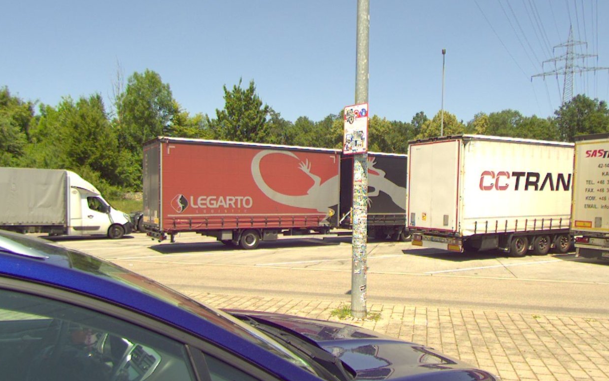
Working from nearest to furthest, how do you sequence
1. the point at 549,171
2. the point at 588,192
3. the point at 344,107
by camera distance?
the point at 344,107 < the point at 588,192 < the point at 549,171

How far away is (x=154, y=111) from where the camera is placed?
41.1 m

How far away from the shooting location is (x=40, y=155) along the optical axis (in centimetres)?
3633

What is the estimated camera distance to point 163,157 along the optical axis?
17.3 metres

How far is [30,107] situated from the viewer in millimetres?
45428

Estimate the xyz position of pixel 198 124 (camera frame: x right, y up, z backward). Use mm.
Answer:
(-9960, 5924, -46136)

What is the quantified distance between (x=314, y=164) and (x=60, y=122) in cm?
3003

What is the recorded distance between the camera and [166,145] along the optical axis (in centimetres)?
1724

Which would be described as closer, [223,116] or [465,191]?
[465,191]

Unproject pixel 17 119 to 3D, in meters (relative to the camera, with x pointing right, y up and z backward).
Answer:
(-25.67, 6.00, -43.63)

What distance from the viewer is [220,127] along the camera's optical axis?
44915mm

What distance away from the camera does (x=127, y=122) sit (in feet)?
135

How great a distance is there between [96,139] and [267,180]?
2248cm

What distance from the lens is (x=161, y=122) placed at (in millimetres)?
41344

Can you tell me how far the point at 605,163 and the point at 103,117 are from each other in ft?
132

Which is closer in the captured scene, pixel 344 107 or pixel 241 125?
pixel 344 107

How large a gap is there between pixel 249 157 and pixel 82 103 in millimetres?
31334

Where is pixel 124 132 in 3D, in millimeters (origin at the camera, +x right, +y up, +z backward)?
(-15018, 4603, -40756)

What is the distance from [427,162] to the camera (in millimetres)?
17131

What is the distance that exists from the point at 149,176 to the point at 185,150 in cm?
174

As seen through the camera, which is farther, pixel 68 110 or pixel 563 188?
pixel 68 110

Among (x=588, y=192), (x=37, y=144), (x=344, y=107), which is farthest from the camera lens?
(x=37, y=144)

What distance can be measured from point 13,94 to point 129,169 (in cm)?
1501
